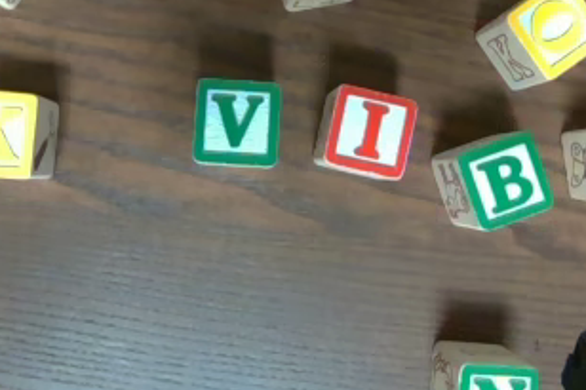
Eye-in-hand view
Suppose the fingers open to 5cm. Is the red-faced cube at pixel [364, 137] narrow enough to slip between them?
Yes.
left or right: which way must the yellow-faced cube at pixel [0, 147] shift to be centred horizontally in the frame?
Right.
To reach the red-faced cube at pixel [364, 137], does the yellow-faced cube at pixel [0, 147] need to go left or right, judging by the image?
Right.
